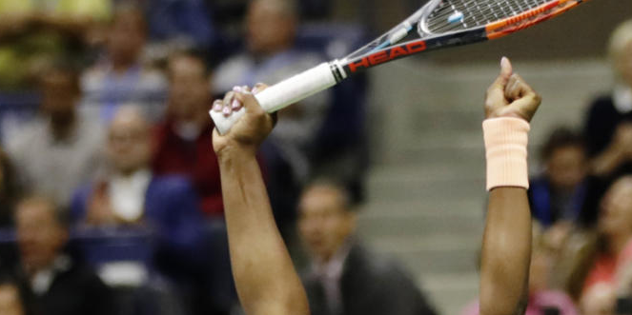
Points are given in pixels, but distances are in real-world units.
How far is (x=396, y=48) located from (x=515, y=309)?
3.29 feet

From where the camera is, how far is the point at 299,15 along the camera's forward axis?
1855 cm

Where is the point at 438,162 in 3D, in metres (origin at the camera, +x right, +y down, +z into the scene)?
(0.66, 0.03, 17.73)

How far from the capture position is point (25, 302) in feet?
41.3

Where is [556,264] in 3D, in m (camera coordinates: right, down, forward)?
(0.97, 0.43, 13.28)

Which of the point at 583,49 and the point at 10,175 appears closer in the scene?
the point at 10,175

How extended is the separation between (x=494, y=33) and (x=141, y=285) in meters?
7.56

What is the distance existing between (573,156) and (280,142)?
166 centimetres

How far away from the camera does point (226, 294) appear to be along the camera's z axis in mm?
14508

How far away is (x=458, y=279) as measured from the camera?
627 inches

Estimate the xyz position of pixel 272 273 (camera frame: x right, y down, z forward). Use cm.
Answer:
(-8, 22, 615)

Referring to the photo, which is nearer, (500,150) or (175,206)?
(500,150)

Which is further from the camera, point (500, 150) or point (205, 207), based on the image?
point (205, 207)

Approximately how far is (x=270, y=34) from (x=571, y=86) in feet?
8.39

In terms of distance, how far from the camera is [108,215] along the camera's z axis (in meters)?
14.6

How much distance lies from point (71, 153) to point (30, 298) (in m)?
2.87

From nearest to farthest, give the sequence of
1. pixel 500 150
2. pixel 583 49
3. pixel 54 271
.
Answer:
1. pixel 500 150
2. pixel 54 271
3. pixel 583 49

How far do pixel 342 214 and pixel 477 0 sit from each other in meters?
5.84

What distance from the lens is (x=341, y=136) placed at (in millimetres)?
16719

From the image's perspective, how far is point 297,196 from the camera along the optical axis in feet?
50.3

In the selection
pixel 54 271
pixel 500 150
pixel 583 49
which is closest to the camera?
pixel 500 150

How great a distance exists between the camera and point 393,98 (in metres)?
17.7

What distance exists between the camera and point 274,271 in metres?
6.15
